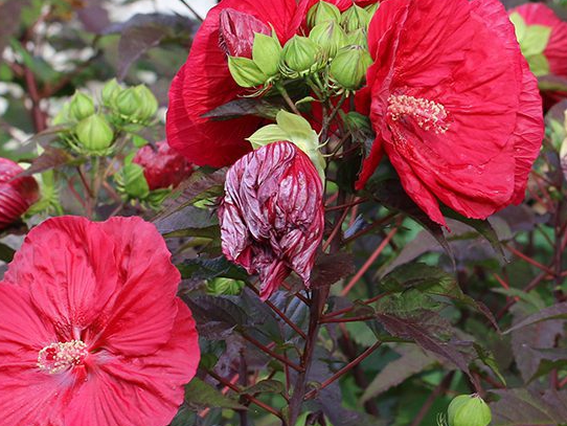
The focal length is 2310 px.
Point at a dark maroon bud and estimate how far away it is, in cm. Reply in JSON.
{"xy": [272, 215], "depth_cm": 131.5}
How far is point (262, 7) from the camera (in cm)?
139.6
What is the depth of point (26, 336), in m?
1.395
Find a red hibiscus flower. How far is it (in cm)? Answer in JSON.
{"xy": [71, 354], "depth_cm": 139.3}
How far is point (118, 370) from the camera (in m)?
1.372
